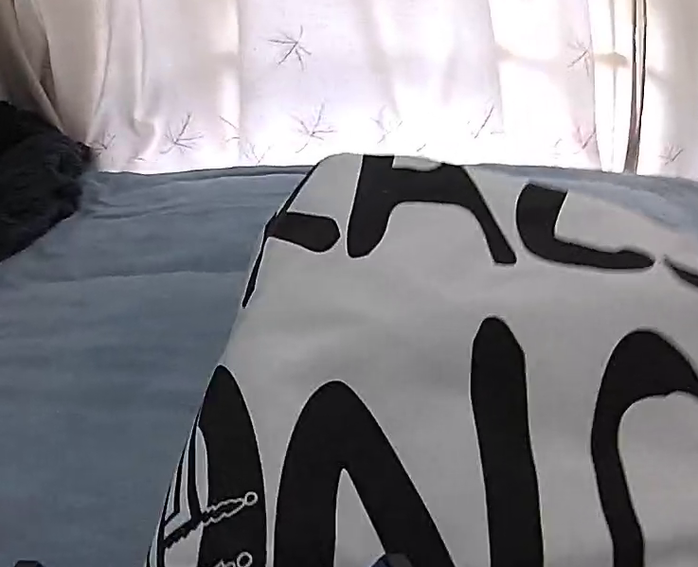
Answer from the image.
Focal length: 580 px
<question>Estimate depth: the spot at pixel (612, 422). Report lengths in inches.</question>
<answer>6.0 inches</answer>
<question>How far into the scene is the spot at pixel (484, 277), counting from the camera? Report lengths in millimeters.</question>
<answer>183 millimeters</answer>
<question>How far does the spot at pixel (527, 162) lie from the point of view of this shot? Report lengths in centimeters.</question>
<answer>94.2 centimeters</answer>
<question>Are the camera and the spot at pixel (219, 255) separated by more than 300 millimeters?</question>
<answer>Yes</answer>
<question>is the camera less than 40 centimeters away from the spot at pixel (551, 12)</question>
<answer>No</answer>
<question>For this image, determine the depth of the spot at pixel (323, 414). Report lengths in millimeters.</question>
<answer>144 millimeters</answer>
